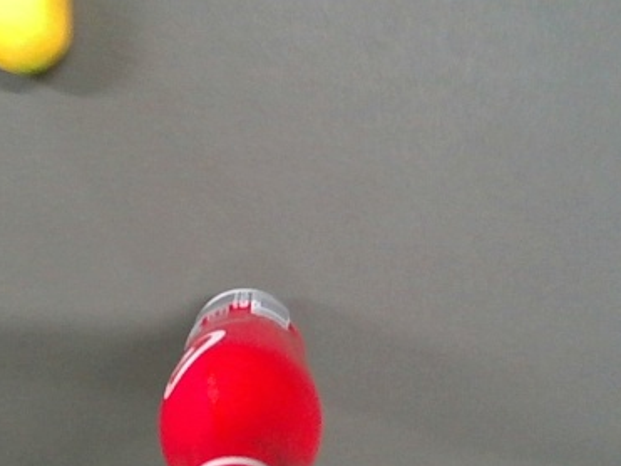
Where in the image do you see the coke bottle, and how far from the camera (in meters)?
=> [236, 411], 0.162 m
